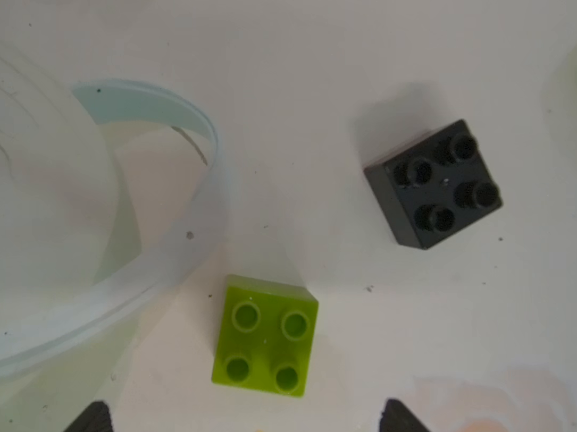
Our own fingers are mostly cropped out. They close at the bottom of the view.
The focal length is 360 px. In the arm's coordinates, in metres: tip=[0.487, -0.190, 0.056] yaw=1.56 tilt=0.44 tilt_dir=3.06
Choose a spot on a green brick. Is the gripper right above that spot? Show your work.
Green brick: at (265, 336)
Going straight down, the gripper lands at: (247, 374)
Gap right in the image ≈ 0.007 m
Gap up in the image ≈ 0.012 m
Image right, in the arm's axes = (cos(yaw), sin(yaw)) = (cos(1.56), sin(1.56)) = (0.011, 1.000)
Image up, in the arm's axes = (-sin(yaw), cos(yaw)) = (-1.000, 0.011)
Move = gap right × image right + gap up × image up = 0.007 × (0.011, 1.000) + 0.012 × (-1.000, 0.011) = (-0.012, 0.007) m
New position = tip + move = (0.487, -0.190) + (-0.012, 0.007) = (0.475, -0.183) m
Length of the move = √((-0.012)² + 0.007²) = 0.014 m
Lined up (within 0.02 m)? 0.014 < 0.02, so yes
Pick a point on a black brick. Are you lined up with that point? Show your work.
Black brick: at (434, 183)
Going straight down, the gripper lands at: (247, 374)
Gap right in the image ≈ 0.066 m
Gap up in the image ≈ 0.061 m
Image right, in the arm's axes = (cos(yaw), sin(yaw)) = (cos(1.56), sin(1.56)) = (0.011, 1.000)
Image up, in the arm's axes = (-sin(yaw), cos(yaw)) = (-1.000, 0.011)
Move = gap right × image right + gap up × image up = 0.066 × (0.011, 1.000) + 0.061 × (-1.000, 0.011) = (-0.060, 0.067) m
New position = tip + move = (0.487, -0.190) + (-0.060, 0.067) = (0.427, -0.123) m
Length of the move = √((-0.060)² + 0.067²) = 0.090 m
Lined up (within 0.02 m)? 0.090 ≥ 0.02, so no
